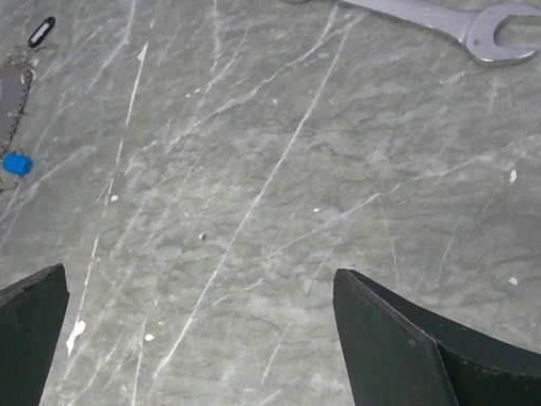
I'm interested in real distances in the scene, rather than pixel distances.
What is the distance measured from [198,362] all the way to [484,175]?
0.243m

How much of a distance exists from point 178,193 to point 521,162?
0.261 m

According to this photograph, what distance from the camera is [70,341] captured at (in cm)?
40.2

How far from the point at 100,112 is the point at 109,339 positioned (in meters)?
0.242

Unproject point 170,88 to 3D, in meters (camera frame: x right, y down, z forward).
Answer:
(-0.100, -0.113, 0.455)

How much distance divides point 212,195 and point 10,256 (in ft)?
0.815

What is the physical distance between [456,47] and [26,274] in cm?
44.0

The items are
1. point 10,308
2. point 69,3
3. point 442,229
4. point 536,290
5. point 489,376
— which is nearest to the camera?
point 489,376

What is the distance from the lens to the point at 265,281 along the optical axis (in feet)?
1.155

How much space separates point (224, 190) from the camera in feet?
1.289

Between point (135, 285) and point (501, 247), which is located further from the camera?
point (135, 285)

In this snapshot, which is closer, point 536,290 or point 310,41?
point 536,290

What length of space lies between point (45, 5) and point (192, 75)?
0.301 metres

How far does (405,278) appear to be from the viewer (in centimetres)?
31.7

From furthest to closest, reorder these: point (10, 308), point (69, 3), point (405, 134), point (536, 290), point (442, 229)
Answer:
point (69, 3) → point (405, 134) → point (442, 229) → point (536, 290) → point (10, 308)

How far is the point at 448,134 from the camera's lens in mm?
340

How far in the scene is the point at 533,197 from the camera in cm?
30.7

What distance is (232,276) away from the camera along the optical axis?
364 millimetres

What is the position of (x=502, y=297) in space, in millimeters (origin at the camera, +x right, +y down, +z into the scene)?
(139, 58, 294)

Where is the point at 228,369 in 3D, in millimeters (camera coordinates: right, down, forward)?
(-32, 124, 339)

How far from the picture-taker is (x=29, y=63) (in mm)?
565

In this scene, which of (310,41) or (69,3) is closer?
(310,41)

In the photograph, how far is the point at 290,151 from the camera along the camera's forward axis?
0.381 m
